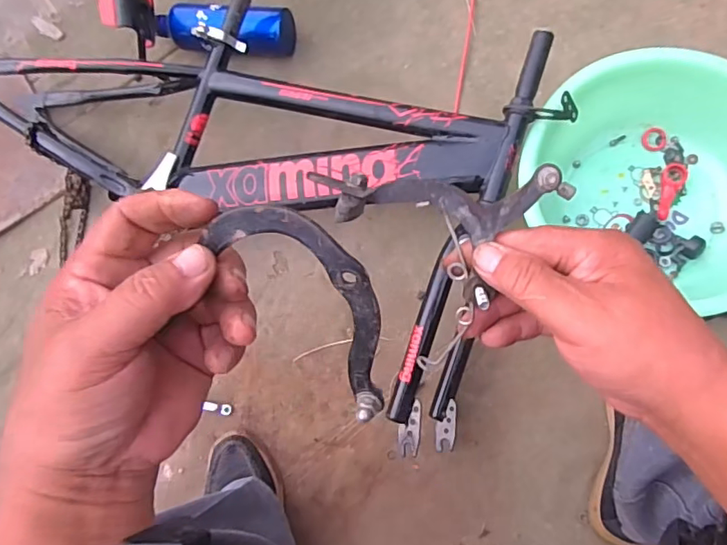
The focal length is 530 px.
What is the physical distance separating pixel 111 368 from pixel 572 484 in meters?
0.657

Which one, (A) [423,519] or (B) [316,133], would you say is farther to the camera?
(B) [316,133]

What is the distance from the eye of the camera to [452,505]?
726 millimetres

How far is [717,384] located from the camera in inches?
8.45

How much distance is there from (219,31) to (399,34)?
0.929ft

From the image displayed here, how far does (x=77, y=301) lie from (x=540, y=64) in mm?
631

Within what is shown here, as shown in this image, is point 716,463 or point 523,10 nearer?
point 716,463

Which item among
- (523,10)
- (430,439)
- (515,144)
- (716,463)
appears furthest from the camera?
(523,10)

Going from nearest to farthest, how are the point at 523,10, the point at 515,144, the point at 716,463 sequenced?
the point at 716,463, the point at 515,144, the point at 523,10

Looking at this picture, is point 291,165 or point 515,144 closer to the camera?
point 515,144

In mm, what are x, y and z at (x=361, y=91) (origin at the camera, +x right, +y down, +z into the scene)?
(2, -288, 861)

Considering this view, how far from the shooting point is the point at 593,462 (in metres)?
0.691

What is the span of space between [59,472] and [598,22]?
91.7 centimetres

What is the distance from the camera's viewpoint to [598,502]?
681mm

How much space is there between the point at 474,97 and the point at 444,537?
2.146 ft

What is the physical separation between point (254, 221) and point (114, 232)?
7.0 cm

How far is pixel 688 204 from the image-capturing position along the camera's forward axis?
0.733m

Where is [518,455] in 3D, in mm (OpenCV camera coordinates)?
(218, 256, 722)

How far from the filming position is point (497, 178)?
679 mm

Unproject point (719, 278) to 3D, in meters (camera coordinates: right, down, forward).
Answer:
(0.483, 0.008, 0.679)

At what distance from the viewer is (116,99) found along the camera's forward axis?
922 millimetres

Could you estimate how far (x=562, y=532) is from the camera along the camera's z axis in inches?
26.96

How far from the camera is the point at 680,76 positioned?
2.325 feet
